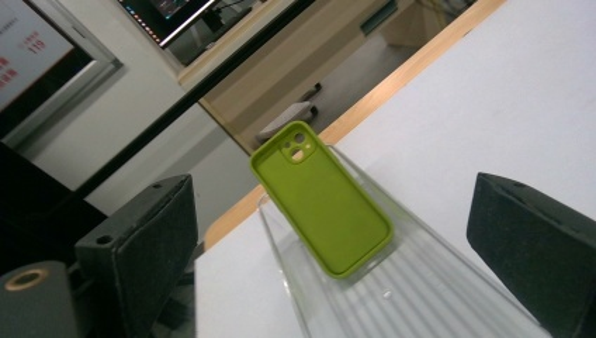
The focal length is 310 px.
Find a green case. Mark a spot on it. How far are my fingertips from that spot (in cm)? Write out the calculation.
Where the fingertips would meet: at (324, 188), depth ≈ 11.4 cm
Green case: at (340, 223), depth ≈ 28.8 cm
Ahead = object depth - fingertip depth = 28.8 - 11.4 = 17.4 cm
Right of the fingertips ≈ 3.0 cm
Down from the fingertips ≈ 4.4 cm
Total distance = sqrt(ahead^2 + right^2 + down^2) = sqrt(17.4^2 + 3.0^2 + 4.4^2) = 18.2 cm
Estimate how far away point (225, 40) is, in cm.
131.3
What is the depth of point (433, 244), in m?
0.25
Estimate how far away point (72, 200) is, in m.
1.07
